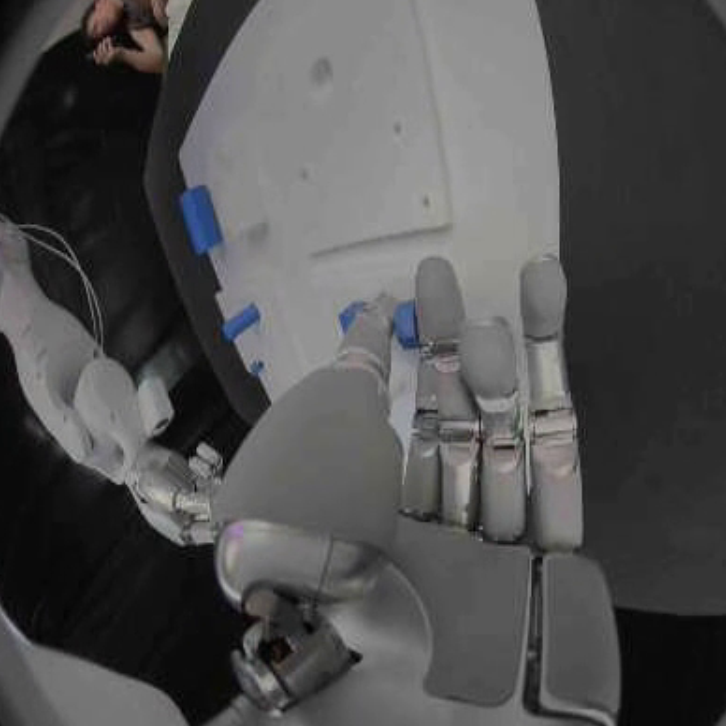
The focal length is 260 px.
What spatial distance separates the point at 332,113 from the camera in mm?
116

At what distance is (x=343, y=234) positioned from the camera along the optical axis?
14.9 cm

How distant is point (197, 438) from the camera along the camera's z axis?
42.49 inches

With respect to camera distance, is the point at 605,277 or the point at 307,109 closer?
the point at 605,277

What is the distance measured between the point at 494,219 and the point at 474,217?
0.033 ft

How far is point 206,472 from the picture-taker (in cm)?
27.4

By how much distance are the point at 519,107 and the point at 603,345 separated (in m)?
0.098

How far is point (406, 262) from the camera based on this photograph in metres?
0.140

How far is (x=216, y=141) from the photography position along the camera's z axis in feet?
0.653

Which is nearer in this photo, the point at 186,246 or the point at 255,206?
the point at 255,206

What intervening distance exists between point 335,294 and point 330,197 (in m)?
0.059

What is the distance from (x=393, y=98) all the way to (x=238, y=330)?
8.25 inches

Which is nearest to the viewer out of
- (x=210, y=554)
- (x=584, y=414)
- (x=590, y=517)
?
(x=584, y=414)

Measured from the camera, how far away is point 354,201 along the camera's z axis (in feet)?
0.438

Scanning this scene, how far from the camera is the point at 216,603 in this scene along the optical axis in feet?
1.805

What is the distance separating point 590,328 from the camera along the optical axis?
9.2cm

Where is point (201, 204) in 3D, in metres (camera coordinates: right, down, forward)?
(-0.178, -0.135, 0.230)

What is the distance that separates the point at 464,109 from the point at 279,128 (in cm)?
12.3

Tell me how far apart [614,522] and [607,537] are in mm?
23

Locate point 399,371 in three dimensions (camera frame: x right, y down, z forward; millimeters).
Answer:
(27, 5, 187)

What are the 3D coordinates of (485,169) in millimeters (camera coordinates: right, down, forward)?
(52, -70, 93)

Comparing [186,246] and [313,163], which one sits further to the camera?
[186,246]

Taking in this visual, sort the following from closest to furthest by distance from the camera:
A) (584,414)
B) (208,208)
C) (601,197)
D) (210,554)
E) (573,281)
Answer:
(601,197)
(573,281)
(584,414)
(208,208)
(210,554)
